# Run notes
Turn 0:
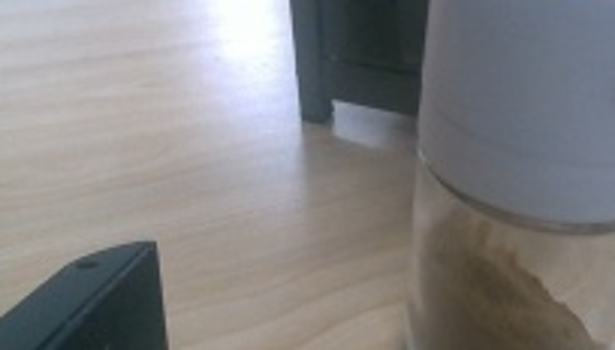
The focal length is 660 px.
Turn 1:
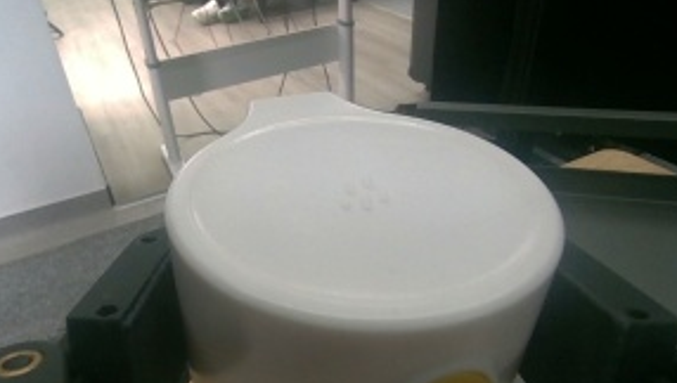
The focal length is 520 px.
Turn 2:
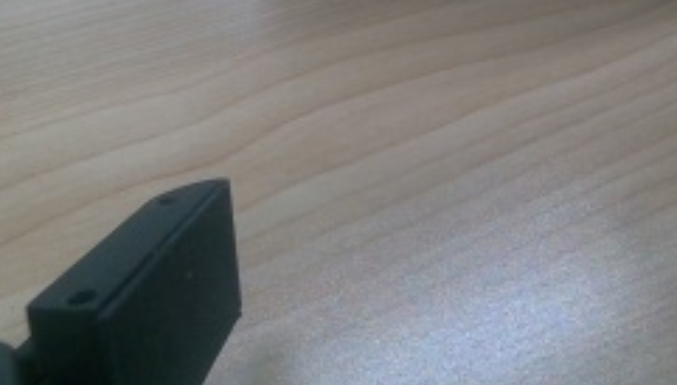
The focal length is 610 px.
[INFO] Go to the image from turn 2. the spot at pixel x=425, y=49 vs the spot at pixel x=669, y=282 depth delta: 3.8 cm
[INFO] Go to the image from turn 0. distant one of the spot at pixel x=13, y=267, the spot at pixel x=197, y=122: the spot at pixel x=197, y=122
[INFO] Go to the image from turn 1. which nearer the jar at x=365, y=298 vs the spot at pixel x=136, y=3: the jar at x=365, y=298
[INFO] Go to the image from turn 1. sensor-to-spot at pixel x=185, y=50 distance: 284.2 cm
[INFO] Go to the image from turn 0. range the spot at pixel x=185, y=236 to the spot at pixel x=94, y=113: 10.9 cm
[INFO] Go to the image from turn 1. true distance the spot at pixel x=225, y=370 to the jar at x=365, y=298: 2.5 cm
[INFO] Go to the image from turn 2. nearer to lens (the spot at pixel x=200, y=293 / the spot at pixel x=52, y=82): the spot at pixel x=200, y=293
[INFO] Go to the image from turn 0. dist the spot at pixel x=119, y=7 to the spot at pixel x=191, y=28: 6.1 cm
